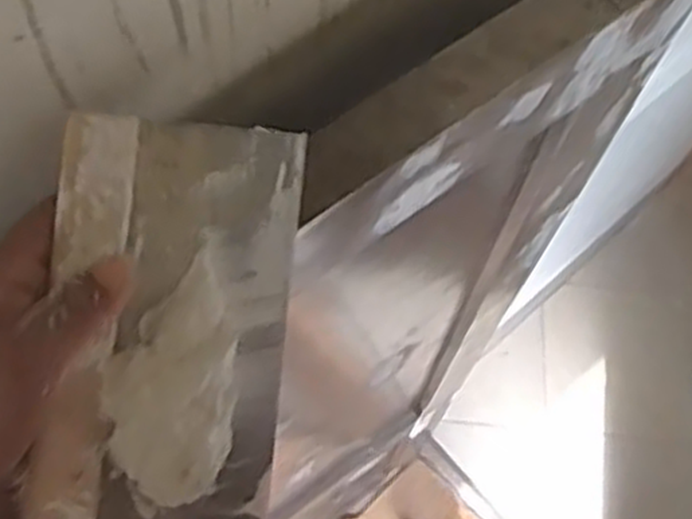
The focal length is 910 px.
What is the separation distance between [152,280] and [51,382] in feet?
0.232

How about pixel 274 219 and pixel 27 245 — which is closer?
pixel 27 245

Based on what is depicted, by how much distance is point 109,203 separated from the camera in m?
0.413

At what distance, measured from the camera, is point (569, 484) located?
2.771 metres

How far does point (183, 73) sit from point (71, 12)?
105 millimetres

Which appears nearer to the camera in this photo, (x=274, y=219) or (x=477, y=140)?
(x=274, y=219)

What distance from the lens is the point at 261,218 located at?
452 millimetres

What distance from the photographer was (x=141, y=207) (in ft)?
1.398

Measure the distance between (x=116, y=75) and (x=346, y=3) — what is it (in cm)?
17.2

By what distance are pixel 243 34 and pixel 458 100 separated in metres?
0.131

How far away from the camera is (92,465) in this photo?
0.431m

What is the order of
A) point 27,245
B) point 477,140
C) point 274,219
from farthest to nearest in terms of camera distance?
point 477,140 > point 274,219 > point 27,245

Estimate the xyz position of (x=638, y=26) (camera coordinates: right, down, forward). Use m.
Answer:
(0.200, -0.159, 0.607)

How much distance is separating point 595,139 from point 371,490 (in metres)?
2.034

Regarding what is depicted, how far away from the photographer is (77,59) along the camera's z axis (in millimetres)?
424

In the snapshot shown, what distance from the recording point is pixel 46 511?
0.426 meters

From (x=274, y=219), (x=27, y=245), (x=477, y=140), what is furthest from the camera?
(x=477, y=140)

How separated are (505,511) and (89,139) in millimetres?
2499

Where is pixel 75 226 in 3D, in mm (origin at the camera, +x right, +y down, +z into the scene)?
(-120, -16, 409)

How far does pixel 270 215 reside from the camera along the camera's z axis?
0.454m

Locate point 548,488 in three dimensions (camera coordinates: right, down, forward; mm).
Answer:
(590, 654, 2757)

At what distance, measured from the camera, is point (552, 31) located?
0.554 metres
